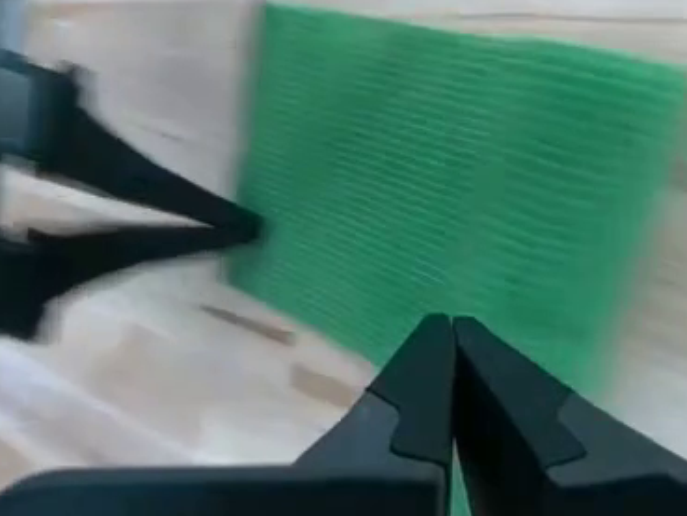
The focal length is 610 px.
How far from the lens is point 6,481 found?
0.361 m

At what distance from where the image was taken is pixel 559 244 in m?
0.154

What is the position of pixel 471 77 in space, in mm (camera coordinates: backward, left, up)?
(-162, -36, 50)

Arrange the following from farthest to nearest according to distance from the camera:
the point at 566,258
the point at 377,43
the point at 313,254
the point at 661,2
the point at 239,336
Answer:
the point at 239,336 > the point at 313,254 > the point at 377,43 > the point at 566,258 > the point at 661,2

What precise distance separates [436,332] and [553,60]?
9.0 cm

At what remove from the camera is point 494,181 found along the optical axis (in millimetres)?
163

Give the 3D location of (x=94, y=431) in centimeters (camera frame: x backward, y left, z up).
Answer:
(-29.9, 11.7, -8.2)

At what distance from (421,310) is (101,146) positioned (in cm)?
10.2

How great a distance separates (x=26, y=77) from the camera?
0.514ft

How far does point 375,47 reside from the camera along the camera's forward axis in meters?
0.179

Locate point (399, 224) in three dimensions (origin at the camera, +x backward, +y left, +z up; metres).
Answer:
(-0.183, -0.017, 0.010)

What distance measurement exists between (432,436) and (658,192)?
0.345 ft

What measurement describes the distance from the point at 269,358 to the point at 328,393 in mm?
28

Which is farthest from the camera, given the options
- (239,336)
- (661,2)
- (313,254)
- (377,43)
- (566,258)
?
(239,336)

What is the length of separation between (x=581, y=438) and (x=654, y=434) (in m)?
0.104

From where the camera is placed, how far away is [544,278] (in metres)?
0.158

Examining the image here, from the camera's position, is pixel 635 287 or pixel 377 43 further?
pixel 377 43

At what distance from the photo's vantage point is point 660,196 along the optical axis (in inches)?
5.43

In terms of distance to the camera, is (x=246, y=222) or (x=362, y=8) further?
(x=246, y=222)

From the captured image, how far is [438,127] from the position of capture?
17.0 cm

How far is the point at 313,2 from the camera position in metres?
0.190

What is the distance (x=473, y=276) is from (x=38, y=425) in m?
0.266

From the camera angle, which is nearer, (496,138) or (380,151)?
(496,138)
